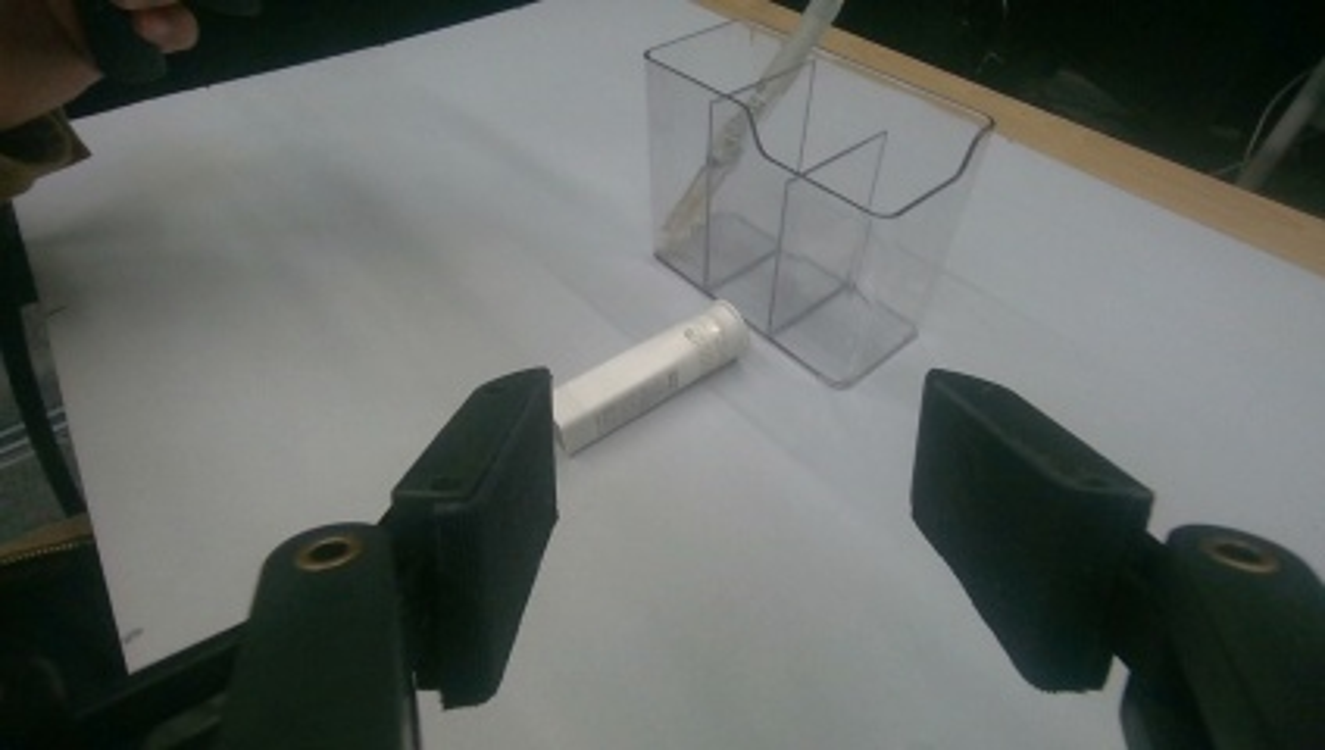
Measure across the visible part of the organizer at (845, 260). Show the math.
Real size ≈ 13.2 cm
Opposite edges: (650, 149), (942, 262)
Size in the image = sqrt((942 - 650)^2 + (262 - 149)^2) = 313 px
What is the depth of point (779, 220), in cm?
26.0
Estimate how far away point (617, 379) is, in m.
0.261
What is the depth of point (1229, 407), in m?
0.278
